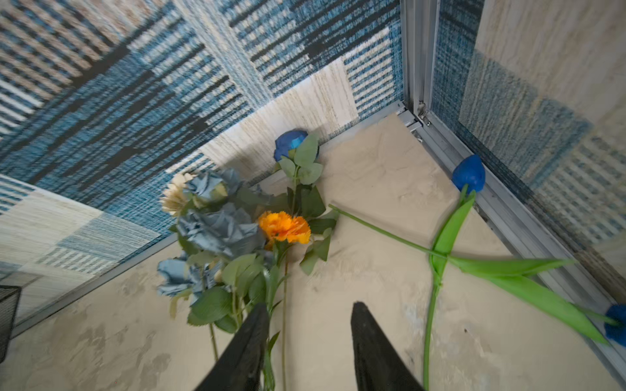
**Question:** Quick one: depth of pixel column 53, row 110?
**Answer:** 10.1 inches.

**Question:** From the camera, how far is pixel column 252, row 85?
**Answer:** 11.8 inches.

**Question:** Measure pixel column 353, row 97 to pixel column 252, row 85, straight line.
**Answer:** 6.4 inches.

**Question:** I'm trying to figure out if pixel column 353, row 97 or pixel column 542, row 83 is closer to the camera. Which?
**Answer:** Pixel column 542, row 83.

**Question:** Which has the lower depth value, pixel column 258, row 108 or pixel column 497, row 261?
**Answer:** Pixel column 497, row 261.

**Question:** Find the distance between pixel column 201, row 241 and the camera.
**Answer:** 9.5 inches.

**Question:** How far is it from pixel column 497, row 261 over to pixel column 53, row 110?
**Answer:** 20.7 inches.

